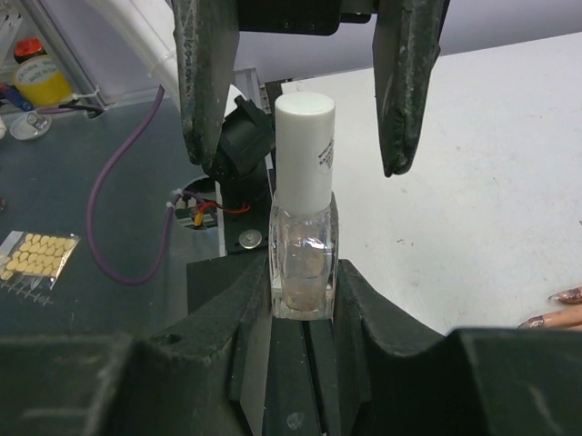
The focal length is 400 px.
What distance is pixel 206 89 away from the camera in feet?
0.30

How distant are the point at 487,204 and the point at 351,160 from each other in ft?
0.67

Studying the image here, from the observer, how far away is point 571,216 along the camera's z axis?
0.50 meters

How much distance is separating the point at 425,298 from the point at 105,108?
2.063ft

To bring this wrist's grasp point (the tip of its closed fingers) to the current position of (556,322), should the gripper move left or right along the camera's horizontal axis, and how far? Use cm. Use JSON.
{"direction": "right", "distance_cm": 28.3}

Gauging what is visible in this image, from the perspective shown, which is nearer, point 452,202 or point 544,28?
point 452,202

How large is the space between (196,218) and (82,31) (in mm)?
371

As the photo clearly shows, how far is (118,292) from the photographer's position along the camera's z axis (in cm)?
51.3

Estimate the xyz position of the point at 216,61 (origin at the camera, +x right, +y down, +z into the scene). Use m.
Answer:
(-0.019, -0.040, 0.100)

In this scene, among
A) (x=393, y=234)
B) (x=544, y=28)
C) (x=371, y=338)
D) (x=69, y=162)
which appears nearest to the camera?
(x=371, y=338)

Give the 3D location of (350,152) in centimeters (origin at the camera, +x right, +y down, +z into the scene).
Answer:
(9.3, -10.2, 60.6)

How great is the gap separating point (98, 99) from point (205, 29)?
717mm

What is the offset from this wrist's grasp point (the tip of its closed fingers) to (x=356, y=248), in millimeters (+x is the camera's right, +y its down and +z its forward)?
(80, 22, 360)

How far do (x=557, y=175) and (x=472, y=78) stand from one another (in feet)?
0.77

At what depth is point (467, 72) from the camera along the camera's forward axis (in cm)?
68.2

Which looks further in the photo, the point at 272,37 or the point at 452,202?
the point at 272,37

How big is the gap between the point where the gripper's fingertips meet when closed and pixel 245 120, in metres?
0.34

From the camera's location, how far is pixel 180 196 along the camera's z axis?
0.58 metres

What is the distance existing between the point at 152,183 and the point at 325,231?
1.803ft

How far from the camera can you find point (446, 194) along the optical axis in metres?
0.54

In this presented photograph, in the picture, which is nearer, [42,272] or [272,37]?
[42,272]

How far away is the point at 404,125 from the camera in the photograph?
8.9cm

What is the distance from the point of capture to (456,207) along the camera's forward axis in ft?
1.73

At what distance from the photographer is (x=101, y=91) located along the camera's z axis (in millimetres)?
717

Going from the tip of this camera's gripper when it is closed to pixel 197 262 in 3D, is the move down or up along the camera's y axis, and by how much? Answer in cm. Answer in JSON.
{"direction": "down", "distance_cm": 4.0}

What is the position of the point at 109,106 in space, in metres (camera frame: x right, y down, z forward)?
(-0.326, -0.201, 0.725)

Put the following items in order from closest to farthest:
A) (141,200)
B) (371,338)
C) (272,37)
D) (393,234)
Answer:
1. (371,338)
2. (393,234)
3. (141,200)
4. (272,37)
